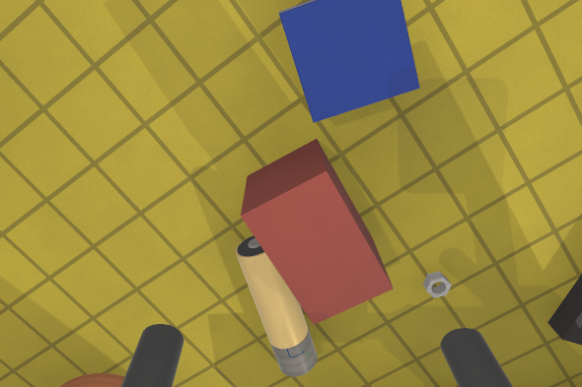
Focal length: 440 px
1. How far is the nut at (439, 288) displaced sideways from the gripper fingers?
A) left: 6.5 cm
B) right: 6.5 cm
B
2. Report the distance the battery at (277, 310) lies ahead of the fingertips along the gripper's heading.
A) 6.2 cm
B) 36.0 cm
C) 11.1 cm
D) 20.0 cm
A
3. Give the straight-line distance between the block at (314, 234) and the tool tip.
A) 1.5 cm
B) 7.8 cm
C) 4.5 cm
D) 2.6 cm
C
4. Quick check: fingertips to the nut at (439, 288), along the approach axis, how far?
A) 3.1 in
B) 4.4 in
A
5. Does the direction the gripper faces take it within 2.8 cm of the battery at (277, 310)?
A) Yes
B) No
B
